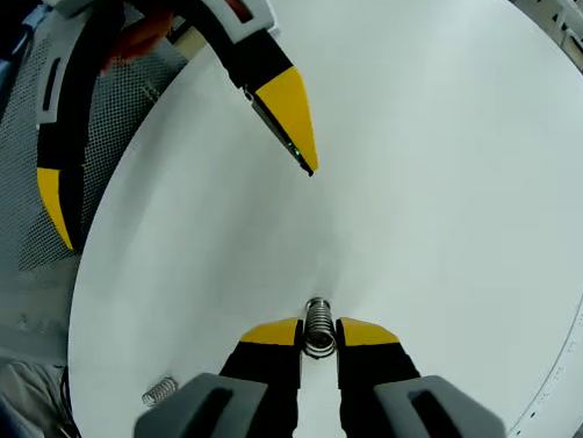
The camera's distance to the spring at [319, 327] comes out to 11.1 cm.
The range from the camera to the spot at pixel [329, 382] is 16.3 cm.
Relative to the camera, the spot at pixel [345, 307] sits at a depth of 16.8 cm.
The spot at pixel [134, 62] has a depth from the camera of 17.6 cm.
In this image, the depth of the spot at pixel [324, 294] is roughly 17.0 cm.
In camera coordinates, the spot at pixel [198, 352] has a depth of 17.3 cm.
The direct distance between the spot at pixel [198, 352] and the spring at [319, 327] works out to 12.6 cm.
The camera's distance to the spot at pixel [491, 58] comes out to 17.6 cm.
